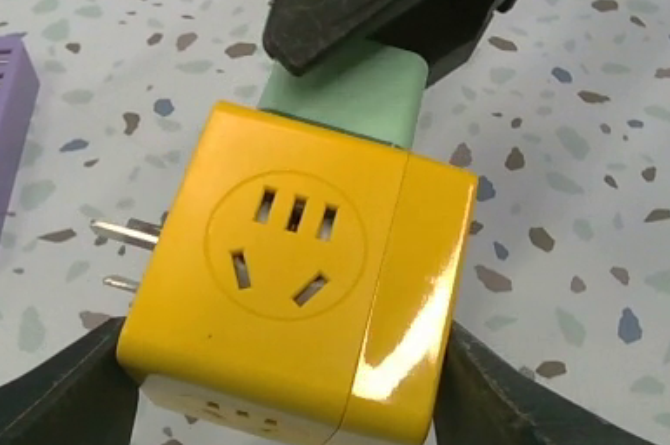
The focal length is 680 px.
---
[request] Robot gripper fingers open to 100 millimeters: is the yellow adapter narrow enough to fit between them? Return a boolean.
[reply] true
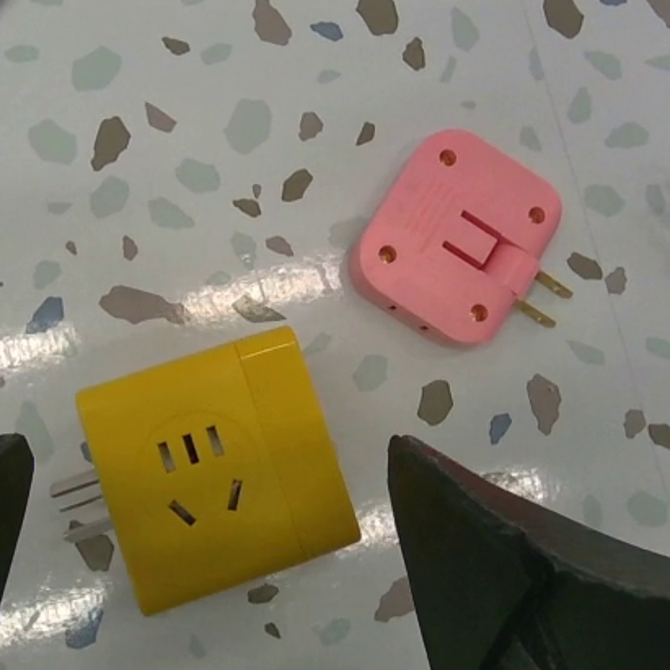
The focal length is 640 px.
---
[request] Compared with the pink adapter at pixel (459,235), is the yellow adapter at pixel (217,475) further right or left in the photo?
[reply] left
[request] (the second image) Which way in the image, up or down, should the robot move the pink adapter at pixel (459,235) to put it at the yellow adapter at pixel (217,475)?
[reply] down
